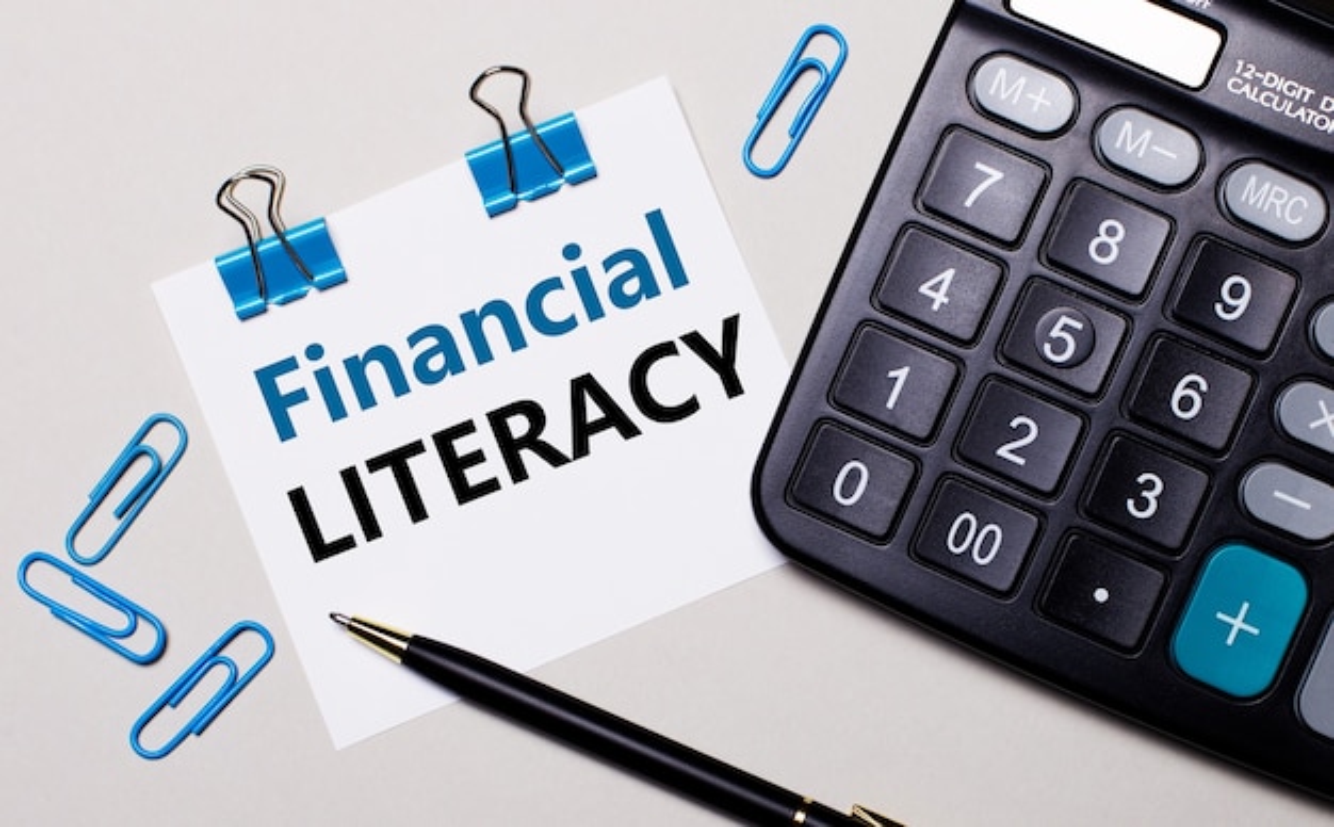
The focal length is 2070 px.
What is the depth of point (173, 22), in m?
0.40
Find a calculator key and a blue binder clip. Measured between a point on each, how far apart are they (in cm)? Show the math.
Calculator key: at (1239, 621), depth ≈ 36.0 cm
Blue binder clip: at (275, 252), depth ≈ 38.9 cm
Difference across the image ≈ 18.5 cm
Depth difference = 38.9 - 36.0 = 2.9 cm
Total distance = √(difference across the image² + depth difference²) = √(18.5² + 2.9²) = 18.7 cm
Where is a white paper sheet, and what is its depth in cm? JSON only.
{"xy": [572, 367], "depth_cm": 38.8}
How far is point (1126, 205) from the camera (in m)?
0.36
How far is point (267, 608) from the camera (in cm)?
38.9
